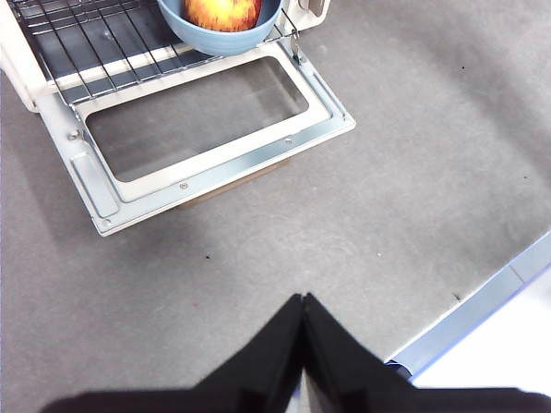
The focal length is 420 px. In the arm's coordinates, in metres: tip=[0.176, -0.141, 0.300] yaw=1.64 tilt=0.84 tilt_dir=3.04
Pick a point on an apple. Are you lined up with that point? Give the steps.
Apple: at (231, 16)
Going straight down, the gripper lands at: (244, 400)
Error right in the image ~ -0.040 m
Error up in the image ~ 0.343 m
Image right, in the arm's axes = (cos(yaw), sin(yaw)) = (cos(1.64), sin(1.64)) = (-0.069, 0.998)
Image up, in the arm's axes = (-sin(yaw), cos(yaw)) = (-0.998, -0.069)
Move = error right * image right + error up * image up = -0.040 * (-0.069, 0.998) + 0.343 * (-0.998, -0.069) = (-0.340, -0.064) m
New position = tip + move = (0.176, -0.141) + (-0.340, -0.064) = (-0.164, -0.205) m
Distance to move = sqrt((-0.340)**2 + (-0.064)**2) = 0.346 m
Lined up (within 0.02 m)? 0.346 >= 0.02, so no
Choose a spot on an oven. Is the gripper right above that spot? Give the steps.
Oven: at (157, 122)
Going straight down, the gripper lands at: (244, 400)
Error right in the image ~ -0.116 m
Error up in the image ~ 0.290 m
Image right, in the arm's axes = (cos(yaw), sin(yaw)) = (cos(1.64), sin(1.64)) = (-0.069, 0.998)
Image up, in the arm's axes = (-sin(yaw), cos(yaw)) = (-0.998, -0.069)
Move = error right * image right + error up * image up = -0.116 * (-0.069, 0.998) + 0.290 * (-0.998, -0.069) = (-0.281, -0.136) m
New position = tip + move = (0.176, -0.141) + (-0.281, -0.136) = (-0.105, -0.277) m
Distance to move = sqrt((-0.281)**2 + (-0.136)**2) = 0.312 m
Lined up (within 0.02 m)? 0.312 >= 0.02, so no
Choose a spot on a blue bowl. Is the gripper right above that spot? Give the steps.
Blue bowl: at (209, 42)
Going straight down, the gripper lands at: (244, 400)
Error right in the image ~ -0.057 m
Error up in the image ~ 0.297 m
Image right, in the arm's axes = (cos(yaw), sin(yaw)) = (cos(1.64), sin(1.64)) = (-0.069, 0.998)
Image up, in the arm's axes = (-sin(yaw), cos(yaw)) = (-0.998, -0.069)
Move = error right * image right + error up * image up = -0.057 * (-0.069, 0.998) + 0.297 * (-0.998, -0.069) = (-0.292, -0.077) m
New position = tip + move = (0.176, -0.141) + (-0.292, -0.077) = (-0.116, -0.218) m
Distance to move = sqrt((-0.292)**2 + (-0.077)**2) = 0.302 m
Lined up (within 0.02 m)? 0.302 >= 0.02, so no
